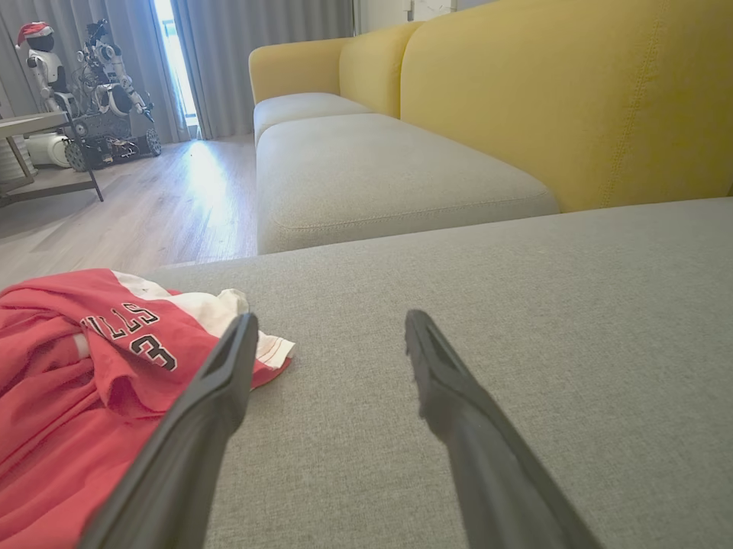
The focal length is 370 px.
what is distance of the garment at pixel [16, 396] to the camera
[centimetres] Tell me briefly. The estimated depth of the garment at pixel [16, 396] from the camera is 17.8cm.
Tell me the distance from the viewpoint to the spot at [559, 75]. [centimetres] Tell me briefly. The estimated depth of the spot at [559, 75] from the camera is 74.8cm.
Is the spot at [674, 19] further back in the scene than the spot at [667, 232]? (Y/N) Y.
